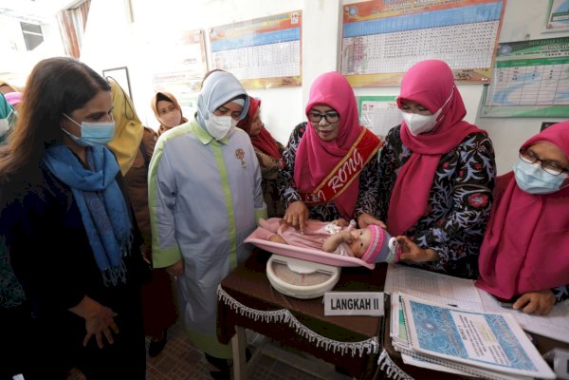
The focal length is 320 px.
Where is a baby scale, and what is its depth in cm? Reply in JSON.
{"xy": [302, 267], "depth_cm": 112.4}
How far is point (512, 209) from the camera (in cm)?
105.2
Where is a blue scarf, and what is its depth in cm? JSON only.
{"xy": [97, 205], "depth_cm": 104.1}
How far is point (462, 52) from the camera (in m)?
1.516
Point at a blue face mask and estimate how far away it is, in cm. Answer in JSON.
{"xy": [537, 179], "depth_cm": 97.2}
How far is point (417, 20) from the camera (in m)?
1.573
